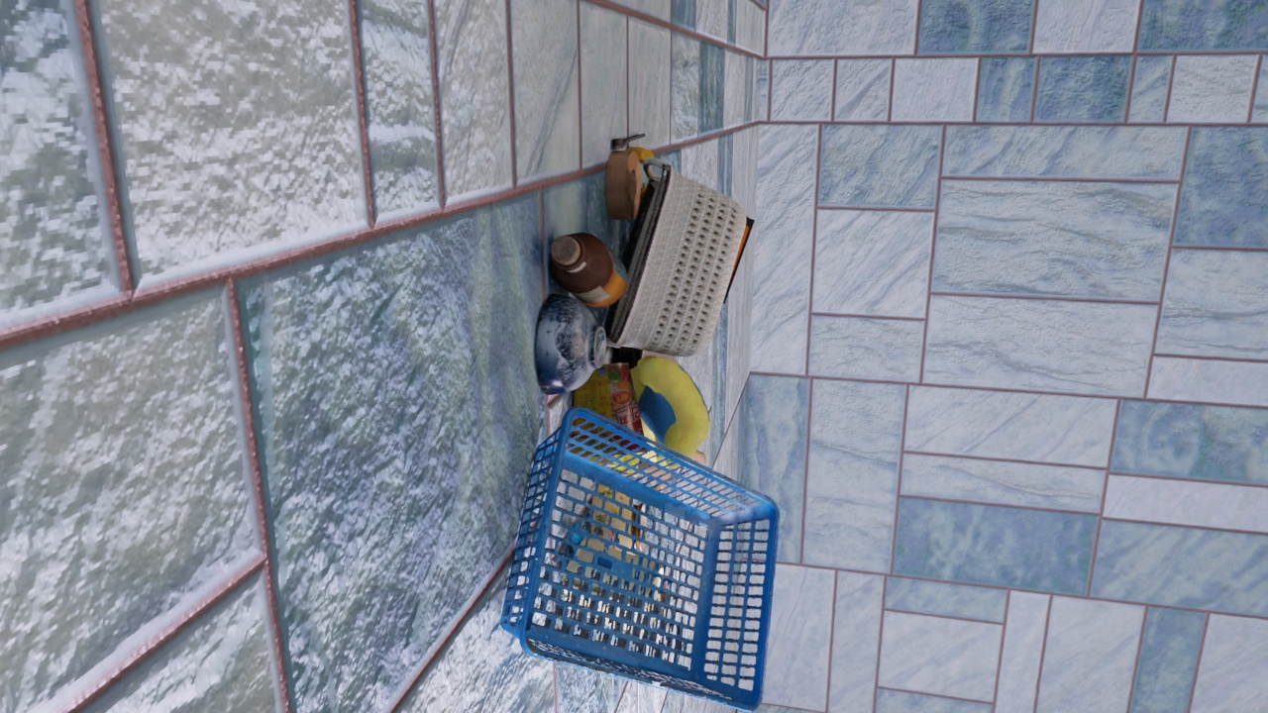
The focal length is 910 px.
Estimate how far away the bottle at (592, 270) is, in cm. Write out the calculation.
Edge pixels: (551, 271), (625, 271)
Actual size: about 8.3 cm
Size in pixels = 625 - 551 = 74 px
Distance = focal length * actual size / size in pixels = 910 * 8.3 / 74 = 102.1 cm
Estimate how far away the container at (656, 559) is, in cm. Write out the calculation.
Edge pixels: (519, 522), (773, 587)
Actual size: about 29.6 cm
Size in pixels = sqrt((773 - 519)^2 + (587 - 522)^2) = 262 px
Distance = focal length * actual size / size in pixels = 910 * 29.6 / 262 = 102.8 cm
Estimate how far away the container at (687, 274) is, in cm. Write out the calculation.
Edge pixels: (705, 184), (654, 352)
Actual size: about 22.7 cm
Size in pixels = sqrt((705 - 654)^2 + (352 - 184)^2) = 176 px
Distance = focal length * actual size / size in pixels = 910 * 22.7 / 176 = 117.4 cm
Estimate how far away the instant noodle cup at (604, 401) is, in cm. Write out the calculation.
Edge pixels: (598, 368), (613, 441)
Actual size: about 9.2 cm
Size in pixels = sqrt((613 - 598)^2 + (441 - 368)^2) = 75 px
Distance = focal length * actual size / size in pixels = 910 * 9.2 / 75 = 111.6 cm
